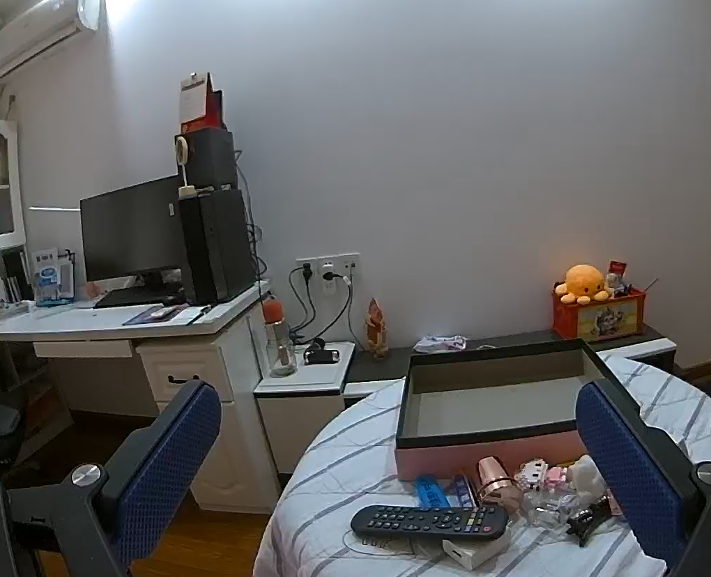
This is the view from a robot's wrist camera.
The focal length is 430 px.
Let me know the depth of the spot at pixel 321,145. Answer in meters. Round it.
1.53 m, roughly.
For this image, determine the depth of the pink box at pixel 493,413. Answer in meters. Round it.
The pink box at pixel 493,413 sits about 0.54 m away.
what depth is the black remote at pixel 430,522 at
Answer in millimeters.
340 mm from the camera.
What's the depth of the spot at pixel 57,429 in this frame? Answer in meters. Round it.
Somewhere near 1.90 m.
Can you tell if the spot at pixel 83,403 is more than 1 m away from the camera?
Yes.
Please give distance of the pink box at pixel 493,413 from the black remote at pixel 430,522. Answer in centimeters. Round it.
roughly 24 cm
